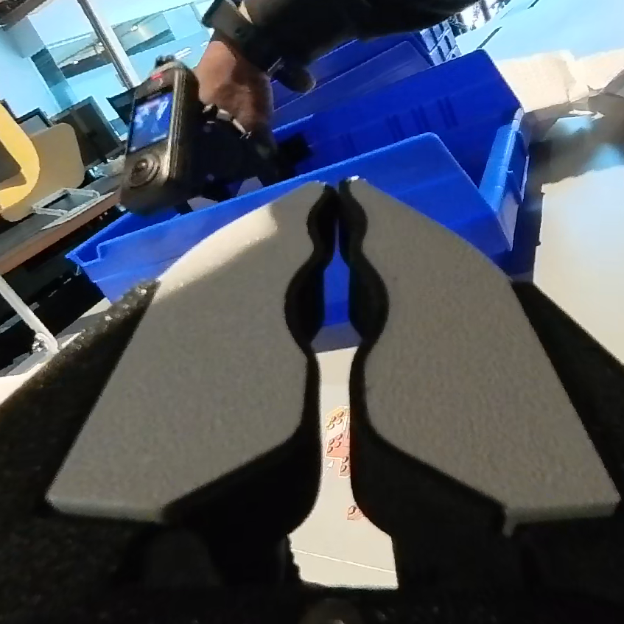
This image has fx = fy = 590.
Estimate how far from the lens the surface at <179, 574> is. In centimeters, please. 6 centimeters
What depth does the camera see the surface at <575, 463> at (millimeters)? 69 millimeters
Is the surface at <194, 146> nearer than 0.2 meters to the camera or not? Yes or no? no
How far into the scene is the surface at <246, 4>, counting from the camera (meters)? 0.43 meters
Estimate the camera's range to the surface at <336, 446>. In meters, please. 0.28 meters
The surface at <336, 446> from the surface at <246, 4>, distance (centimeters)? 34 centimeters
